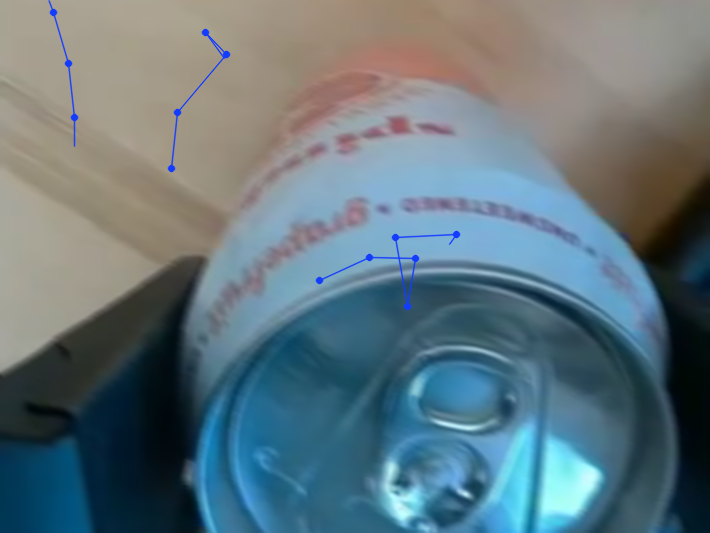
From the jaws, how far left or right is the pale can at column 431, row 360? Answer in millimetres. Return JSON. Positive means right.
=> {"right_mm": -3}
